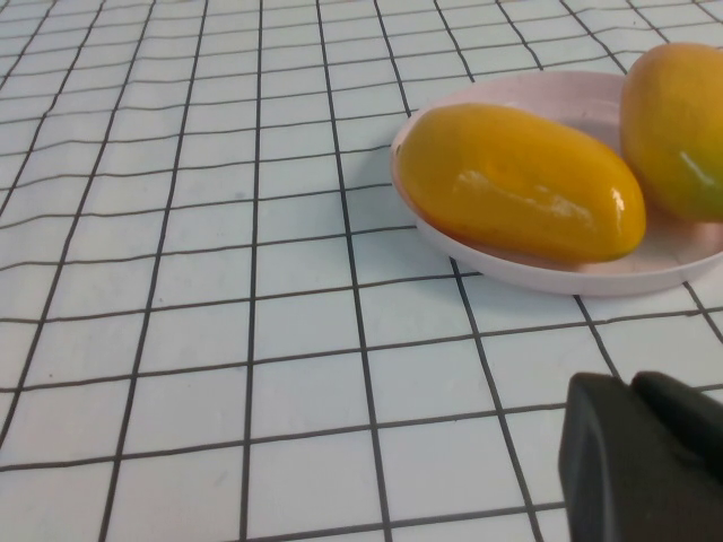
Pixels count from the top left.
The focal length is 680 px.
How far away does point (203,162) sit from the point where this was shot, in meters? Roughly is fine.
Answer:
0.41 meters.
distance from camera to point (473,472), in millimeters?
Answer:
240 millimeters.
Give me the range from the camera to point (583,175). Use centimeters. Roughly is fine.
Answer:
28 centimeters.
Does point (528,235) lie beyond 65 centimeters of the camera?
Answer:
No.
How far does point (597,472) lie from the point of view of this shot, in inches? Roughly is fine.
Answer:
3 inches.
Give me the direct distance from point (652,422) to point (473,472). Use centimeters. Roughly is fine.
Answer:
16 centimeters.
